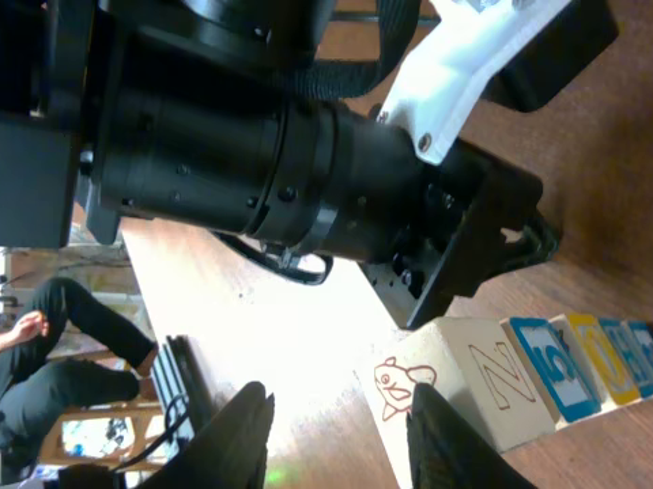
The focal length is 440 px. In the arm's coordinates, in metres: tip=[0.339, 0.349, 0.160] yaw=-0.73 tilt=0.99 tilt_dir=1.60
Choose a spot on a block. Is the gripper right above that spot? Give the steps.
Block: at (566, 393)
Going straight down, the gripper lands at: (387, 398)
Offset right in the image ~ 0.026 m
Offset up in the image ~ 0.001 m
Image right, in the arm's axes = (cos(yaw), sin(yaw)) = (cos(-0.73), sin(-0.73)) = (0.745, -0.667)
Image up, in the arm's axes = (-sin(yaw), cos(yaw)) = (0.667, 0.745)
Move = offset right * image right + offset up * image up = 0.026 * (0.745, -0.667) + 0.001 * (0.667, 0.745) = (0.020, -0.017) m
Target = tip + move = (0.339, 0.349) + (0.020, -0.017) = (0.359, 0.332) m
Distance to move = sqrt(0.020**2 + (-0.017)**2) = 0.026 m
Lined up (within 0.02 m)? 0.026 >= 0.02, so no
